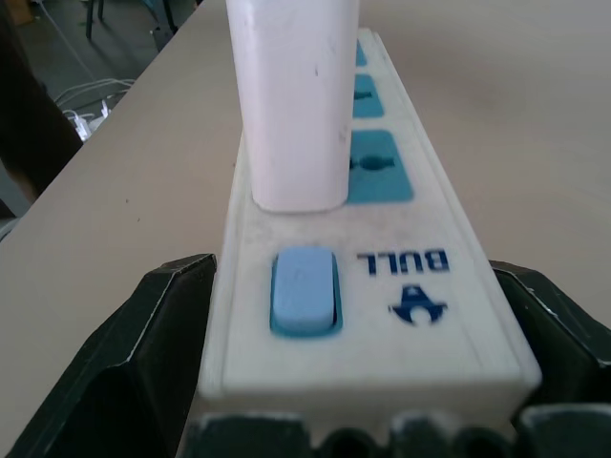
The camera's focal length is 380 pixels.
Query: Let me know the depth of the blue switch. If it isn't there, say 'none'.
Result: 69 millimetres
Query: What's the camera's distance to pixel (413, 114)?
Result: 114 millimetres
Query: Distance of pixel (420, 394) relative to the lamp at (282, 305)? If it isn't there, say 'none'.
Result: none
